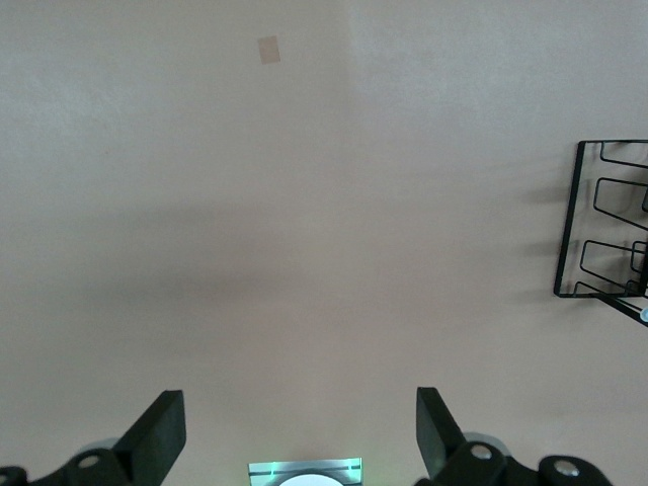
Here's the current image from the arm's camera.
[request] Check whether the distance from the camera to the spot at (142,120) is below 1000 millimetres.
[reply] yes
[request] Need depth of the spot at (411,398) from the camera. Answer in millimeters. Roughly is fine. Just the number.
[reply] 636
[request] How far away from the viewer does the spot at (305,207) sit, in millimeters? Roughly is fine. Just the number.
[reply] 544
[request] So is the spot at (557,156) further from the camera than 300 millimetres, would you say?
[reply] yes
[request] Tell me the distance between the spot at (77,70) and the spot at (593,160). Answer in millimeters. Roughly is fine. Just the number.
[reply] 687
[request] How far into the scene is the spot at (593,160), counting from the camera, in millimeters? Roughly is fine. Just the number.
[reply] 532
